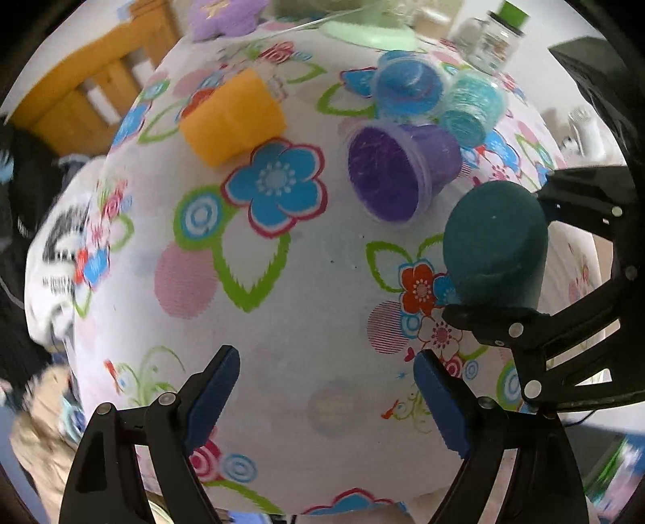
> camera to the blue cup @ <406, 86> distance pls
0.192 m
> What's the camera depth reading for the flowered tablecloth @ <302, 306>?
0.170 m
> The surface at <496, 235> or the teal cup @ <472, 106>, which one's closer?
The surface at <496, 235>
